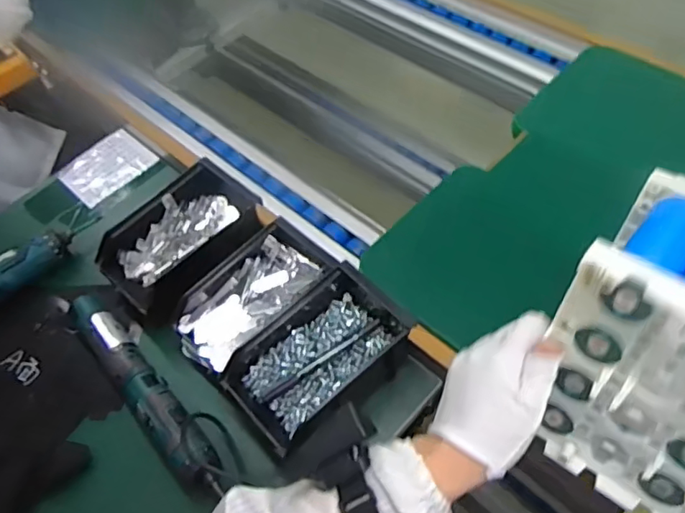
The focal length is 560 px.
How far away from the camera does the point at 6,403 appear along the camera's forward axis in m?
0.627

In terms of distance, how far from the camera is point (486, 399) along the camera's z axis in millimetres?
392

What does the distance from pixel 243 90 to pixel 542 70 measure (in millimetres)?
641

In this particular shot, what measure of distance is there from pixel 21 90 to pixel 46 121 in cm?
6.5

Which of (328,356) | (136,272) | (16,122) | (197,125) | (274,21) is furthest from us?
(274,21)

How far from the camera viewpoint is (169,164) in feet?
2.636

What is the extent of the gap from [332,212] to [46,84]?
614 millimetres

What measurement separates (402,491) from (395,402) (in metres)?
0.178

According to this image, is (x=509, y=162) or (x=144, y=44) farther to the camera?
(x=144, y=44)

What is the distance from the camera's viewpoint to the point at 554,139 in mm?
710

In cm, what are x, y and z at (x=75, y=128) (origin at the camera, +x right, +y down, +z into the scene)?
(-48.7, -23.4, 106.0)

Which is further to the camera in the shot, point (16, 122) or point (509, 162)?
point (16, 122)

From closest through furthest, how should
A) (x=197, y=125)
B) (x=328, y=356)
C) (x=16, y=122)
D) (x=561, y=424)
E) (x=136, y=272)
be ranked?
(x=561, y=424)
(x=328, y=356)
(x=136, y=272)
(x=197, y=125)
(x=16, y=122)

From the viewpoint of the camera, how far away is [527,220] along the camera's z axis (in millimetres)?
704

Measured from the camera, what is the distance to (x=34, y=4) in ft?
3.240

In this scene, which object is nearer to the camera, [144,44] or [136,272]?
[136,272]

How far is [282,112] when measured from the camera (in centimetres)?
127.8

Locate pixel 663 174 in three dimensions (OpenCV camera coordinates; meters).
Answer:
(0.248, -0.063, 0.429)

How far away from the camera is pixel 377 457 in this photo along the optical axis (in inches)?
16.03

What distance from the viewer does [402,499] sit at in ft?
1.238

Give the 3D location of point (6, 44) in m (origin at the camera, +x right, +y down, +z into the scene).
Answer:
(-0.546, -0.344, 0.954)

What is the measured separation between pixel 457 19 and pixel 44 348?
74.7 cm

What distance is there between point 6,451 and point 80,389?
0.086 metres
